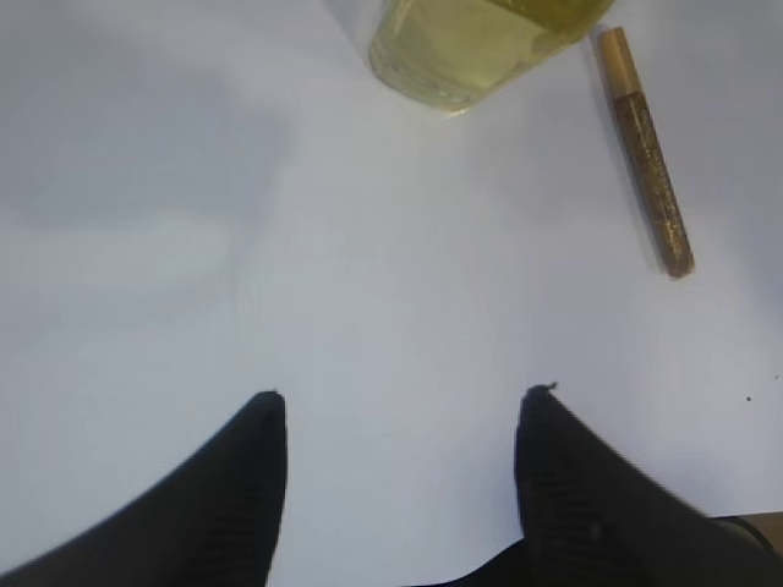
far object the gold glue vs the bottle = gold glue
the gold glue longest dimension (inches) = 5.1
the gold glue at pixel (x=647, y=152)–the bottle at pixel (x=471, y=42) distance (inches) = 5.9
